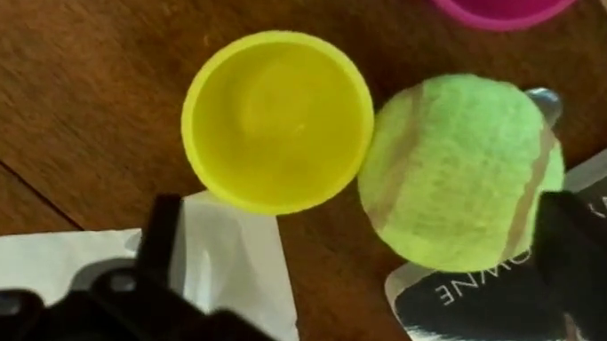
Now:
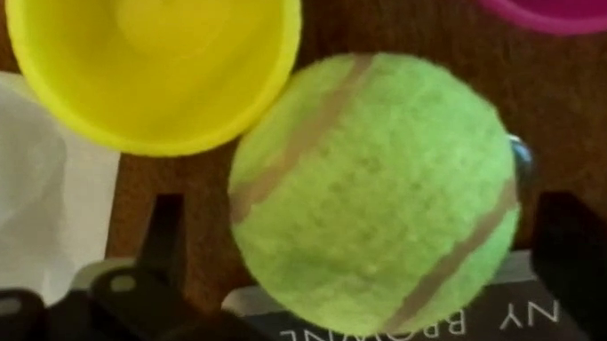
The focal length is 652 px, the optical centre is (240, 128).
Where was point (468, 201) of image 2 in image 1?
[522, 157]
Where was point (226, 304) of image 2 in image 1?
[387, 285]
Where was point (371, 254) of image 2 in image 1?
[476, 214]
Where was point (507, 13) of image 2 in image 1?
[495, 28]
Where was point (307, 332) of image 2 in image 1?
[454, 282]
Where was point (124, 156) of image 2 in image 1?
[280, 218]
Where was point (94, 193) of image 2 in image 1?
[268, 246]
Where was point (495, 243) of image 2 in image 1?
[552, 174]
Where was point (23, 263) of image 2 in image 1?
[244, 311]
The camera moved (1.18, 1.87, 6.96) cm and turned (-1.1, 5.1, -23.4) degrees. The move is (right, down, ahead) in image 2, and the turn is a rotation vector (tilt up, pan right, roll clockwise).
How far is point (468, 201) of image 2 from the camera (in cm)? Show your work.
Match in image 1: (522, 157)
Lens distortion: small
Without the rotation = (522, 157) rotated by (1.1, -5.1, 23.4) degrees = (426, 239)
Shift in x = 426 - 468 = -42 px
Pixels from centre = 426 - 240 = 186 px
Depth = (focal length * move right - pixels from centre * move ahead) / shift = (652 * 1.18 - 186 * 6.96) / (-42) = (769.36 - 1294.56) / (-42) = -525.2 / (-42) = 12.5 cm
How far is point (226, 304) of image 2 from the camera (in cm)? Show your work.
Match in image 1: (387, 285)
Lens distortion: small
Without the rotation = (387, 285) rotated by (1.1, -5.1, 23.4) degrees = (258, 304)
Shift in x = 258 - 226 = 32 px
Pixels from centre = 258 - 240 = 18 px
Depth = (focal length * move right - pixels from centre * move ahead) / shift = (652 * 1.18 - 18 * 6.96) / 32 = (769.36 - 125.28) / 32 = 644.08 / 32 = 20.1 cm
